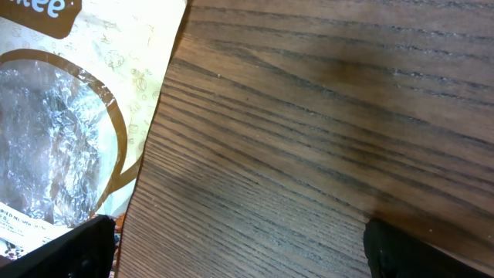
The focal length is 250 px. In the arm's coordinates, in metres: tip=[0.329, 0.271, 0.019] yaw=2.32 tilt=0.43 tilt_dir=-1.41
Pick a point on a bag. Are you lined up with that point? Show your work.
Bag: pixel (113, 38)
Where the gripper would land: (265, 200)
Gap right in the image ≈ -0.080 m
Gap up in the image ≈ 0.077 m
Image right, in the arm's axes = (cos(yaw), sin(yaw)) = (cos(2.32), sin(2.32)) = (-0.681, 0.732)
Image up, in the arm's axes = (-sin(yaw), cos(yaw)) = (-0.732, -0.681)
Move = gap right · image right + gap up · image up = -0.080 · (-0.681, 0.732) + 0.077 · (-0.732, -0.681) = (-0.002, -0.111) m
Target = tip + move = (0.329, 0.271) + (-0.002, -0.111) = (0.327, 0.160) m
Distance to move = √((-0.002)² + (-0.111)²) = 0.111 m
Lined up (within 0.02 m)? 0.111 ≥ 0.02, so no
